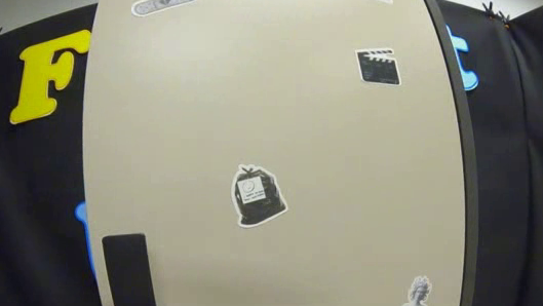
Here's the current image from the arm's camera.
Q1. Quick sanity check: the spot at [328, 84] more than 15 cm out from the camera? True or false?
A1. true

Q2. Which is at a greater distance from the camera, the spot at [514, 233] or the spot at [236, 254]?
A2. spot at [514, 233]

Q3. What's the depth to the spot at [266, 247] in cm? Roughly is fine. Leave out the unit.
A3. 26

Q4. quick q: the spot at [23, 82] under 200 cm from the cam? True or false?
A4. true

